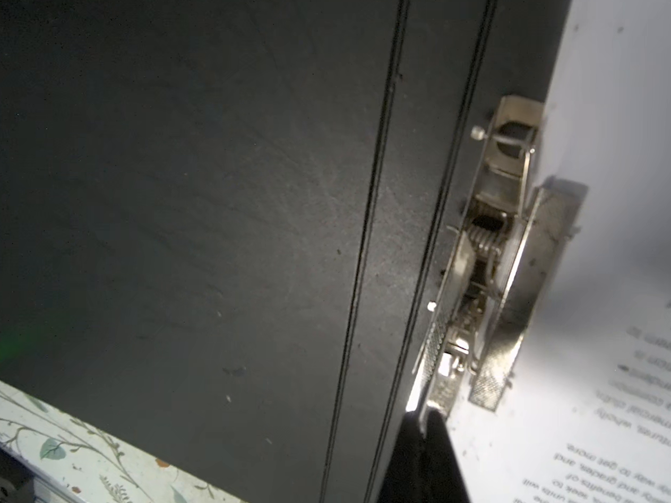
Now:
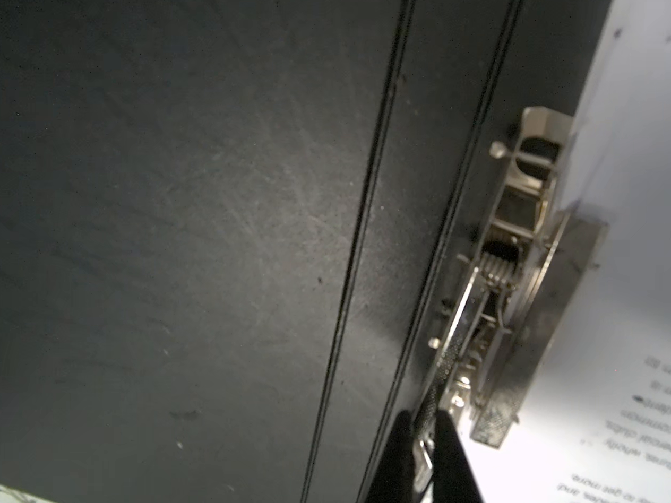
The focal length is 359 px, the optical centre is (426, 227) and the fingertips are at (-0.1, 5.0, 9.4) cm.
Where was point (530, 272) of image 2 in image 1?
[514, 243]
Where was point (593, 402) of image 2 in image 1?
[581, 370]
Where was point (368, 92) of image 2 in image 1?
[373, 90]
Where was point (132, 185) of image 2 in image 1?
[197, 173]
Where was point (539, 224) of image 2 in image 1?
[518, 199]
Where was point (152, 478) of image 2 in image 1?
[207, 428]
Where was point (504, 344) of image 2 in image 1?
[494, 310]
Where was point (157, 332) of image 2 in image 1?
[213, 297]
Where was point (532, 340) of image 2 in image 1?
[517, 307]
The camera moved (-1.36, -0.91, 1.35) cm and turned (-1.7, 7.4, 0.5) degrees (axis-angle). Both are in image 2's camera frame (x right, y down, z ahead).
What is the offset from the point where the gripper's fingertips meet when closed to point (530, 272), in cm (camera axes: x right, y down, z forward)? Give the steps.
In image 1: (514, 243)
Lens distortion: small
Corrected for the turn = (514, 243) rotated by (1.7, -7.4, -0.5) degrees = (466, 232)
Disparity in x = 466 - 530 = -64 px
Pixels from centre = 466 - 426 = 40 px
Depth = (focal length * move right - pixels from centre * move ahead) / disparity = (359 * (-1.36) - 40 * 1.35) / (-64) = (-488.24 - 54) / (-64) = -542.24 / (-64) = 8.5 cm
Right of the camera = (x - centre x) * depth / focal length = (530 - 426) * 8.5 / 359 = 2.5 cm
Down from the camera = (y - centre y) * depth / focal length = (272 - 227) * 8.5 / 359 = 1.1 cm
From the fingertips = (right, down, depth) - fingertips = (2.5, 1.1, 8.5) - (-0.1, 5.0, 9.4) = (2.6, -3.9, -0.9) cm
If I closed now, would that point be between the fingertips? no
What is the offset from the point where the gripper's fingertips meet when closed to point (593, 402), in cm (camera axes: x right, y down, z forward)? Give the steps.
In image 1: (581, 370)
Lens distortion: small
Corrected for the turn = (581, 370) rotated by (1.7, -7.4, -0.5) degrees = (528, 351)
Disparity in x = 528 - 593 = -65 px
Pixels from centre = 528 - 426 = 102 px
Depth = (focal length * move right - pixels from centre * move ahead) / disparity = (359 * (-1.36) - 102 * 1.35) / (-65) = (-488.24 - 137.7) / (-65) = -625.94 / (-65) = 9.6 cm
Right of the camera ~ 4.5 cm
Down from the camera ~ 4.4 cm
From the fingertips = (right, down, depth) - fingertips = (4.5, 4.4, 9.6) - (-0.1, 5.0, 9.4) = (4.6, -0.6, 0.2) cm
If I closed now, would that point be between the fingertips? maybe
